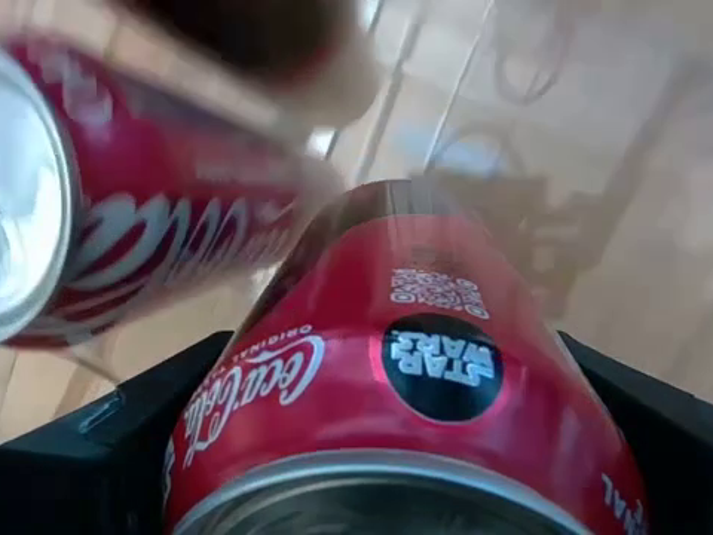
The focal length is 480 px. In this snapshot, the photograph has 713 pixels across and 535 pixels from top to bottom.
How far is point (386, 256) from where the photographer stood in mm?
79

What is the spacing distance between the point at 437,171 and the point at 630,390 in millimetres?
125

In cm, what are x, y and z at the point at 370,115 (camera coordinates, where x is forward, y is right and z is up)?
(18.9, 0.5, 5.9)

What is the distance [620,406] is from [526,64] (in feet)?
0.469

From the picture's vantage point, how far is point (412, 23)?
0.183 m

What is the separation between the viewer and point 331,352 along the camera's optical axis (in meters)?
0.057

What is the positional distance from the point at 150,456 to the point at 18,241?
1.68 inches

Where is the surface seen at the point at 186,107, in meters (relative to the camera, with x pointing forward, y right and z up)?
(0.113, -0.041, 0.038)

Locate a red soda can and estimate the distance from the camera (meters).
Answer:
(389, 372), 0.055 meters

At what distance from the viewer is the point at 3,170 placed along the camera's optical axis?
0.075 meters

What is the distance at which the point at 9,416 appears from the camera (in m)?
0.232

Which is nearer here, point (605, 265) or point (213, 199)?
point (213, 199)

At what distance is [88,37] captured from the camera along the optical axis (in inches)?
7.88

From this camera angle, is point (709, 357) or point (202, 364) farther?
point (709, 357)

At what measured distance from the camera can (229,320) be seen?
0.683ft

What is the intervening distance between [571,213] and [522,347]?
5.49 inches

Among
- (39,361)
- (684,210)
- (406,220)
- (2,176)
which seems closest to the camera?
(2,176)

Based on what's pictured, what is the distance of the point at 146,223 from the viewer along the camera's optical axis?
0.087 m
